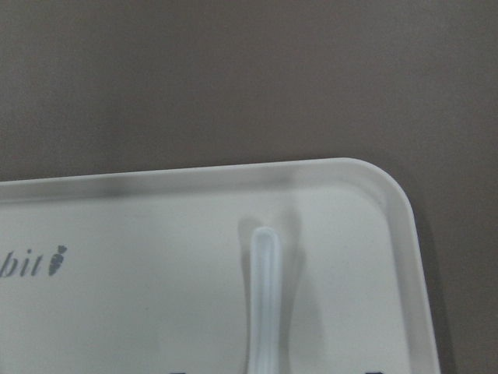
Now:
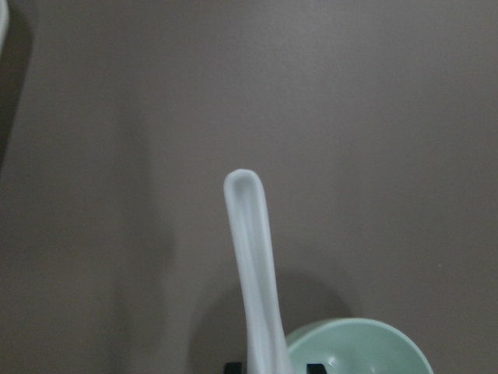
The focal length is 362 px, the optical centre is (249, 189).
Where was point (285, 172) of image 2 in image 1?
out of view
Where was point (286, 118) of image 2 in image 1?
out of view
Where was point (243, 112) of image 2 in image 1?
out of view
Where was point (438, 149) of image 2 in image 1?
out of view
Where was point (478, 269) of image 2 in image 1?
out of view
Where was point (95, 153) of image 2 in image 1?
out of view
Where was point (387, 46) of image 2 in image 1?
out of view
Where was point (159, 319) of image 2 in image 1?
out of view
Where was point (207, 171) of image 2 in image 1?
out of view
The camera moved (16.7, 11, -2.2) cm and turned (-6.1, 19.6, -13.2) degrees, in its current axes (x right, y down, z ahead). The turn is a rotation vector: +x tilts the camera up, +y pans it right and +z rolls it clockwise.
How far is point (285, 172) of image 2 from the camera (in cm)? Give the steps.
Same point in image 1: out of view, so can't triangulate
Depth ≈ 28.0 cm
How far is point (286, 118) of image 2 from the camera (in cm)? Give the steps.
Same point in image 1: out of view, so can't triangulate
Depth ≈ 28.6 cm
